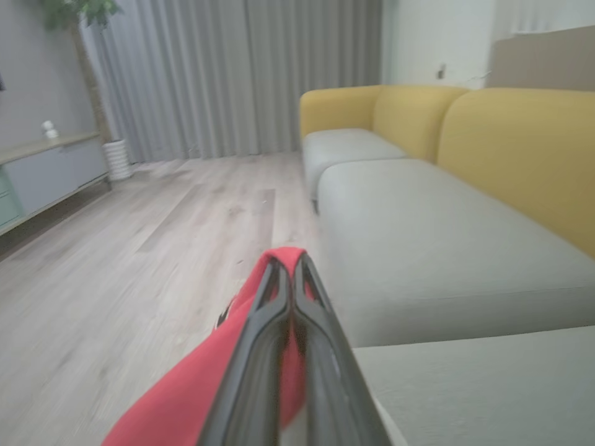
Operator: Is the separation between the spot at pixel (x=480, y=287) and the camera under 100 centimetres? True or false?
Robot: True
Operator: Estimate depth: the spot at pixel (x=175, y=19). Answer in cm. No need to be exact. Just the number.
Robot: 311
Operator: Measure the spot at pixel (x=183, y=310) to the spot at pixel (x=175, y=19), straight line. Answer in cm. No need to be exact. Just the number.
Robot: 323
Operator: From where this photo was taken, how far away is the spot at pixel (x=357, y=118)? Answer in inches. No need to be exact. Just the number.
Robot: 107
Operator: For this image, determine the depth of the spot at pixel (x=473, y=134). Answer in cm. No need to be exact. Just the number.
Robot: 127
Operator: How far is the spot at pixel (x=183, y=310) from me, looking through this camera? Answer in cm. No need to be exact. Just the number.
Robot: 114
